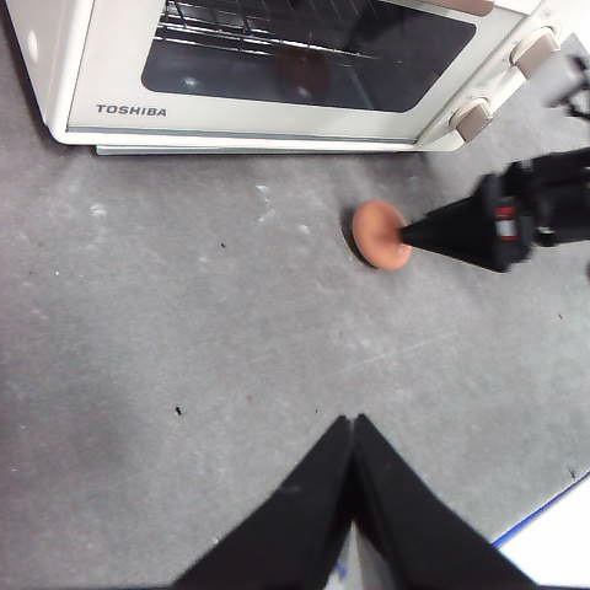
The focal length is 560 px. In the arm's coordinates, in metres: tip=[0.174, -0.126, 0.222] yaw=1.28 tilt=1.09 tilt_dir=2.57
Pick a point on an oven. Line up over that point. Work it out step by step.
Oven: at (259, 75)
Spot straight below the gripper: below the image
Gap right in the image ≈ -0.017 m
Gap up in the image ≈ 0.272 m
Image right, in the arm's axes = (cos(yaw), sin(yaw)) = (cos(1.28), sin(1.28)) = (0.287, 0.958)
Image up, in the arm's axes = (-sin(yaw), cos(yaw)) = (-0.958, 0.287)
Move = gap right × image right + gap up × image up = -0.017 × (0.287, 0.958) + 0.272 × (-0.958, 0.287) = (-0.265, 0.062) m
Target = tip + move = (0.174, -0.126) + (-0.265, 0.062) = (-0.091, -0.064) m
Distance to move = √((-0.265)² + 0.062²) = 0.272 m
Lined up to begin with (within 0.02 m)? 0.272 ≥ 0.02, so no
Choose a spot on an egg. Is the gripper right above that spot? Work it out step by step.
Egg: at (377, 232)
Spot straight below the gripper: below the image
Gap right in the image ≈ 0.111 m
Gap up in the image ≈ 0.258 m
Image right, in the arm's axes = (cos(yaw), sin(yaw)) = (cos(1.28), sin(1.28)) = (0.287, 0.958)
Image up, in the arm's axes = (-sin(yaw), cos(yaw)) = (-0.958, 0.287)
Move = gap right × image right + gap up × image up = 0.111 × (0.287, 0.958) + 0.258 × (-0.958, 0.287) = (-0.215, 0.180) m
Target = tip + move = (0.174, -0.126) + (-0.215, 0.180) = (-0.041, 0.054) m
Distance to move = √((-0.215)² + 0.180²) = 0.280 m
Lined up (within 0.02 m)? 0.280 ≥ 0.02, so no
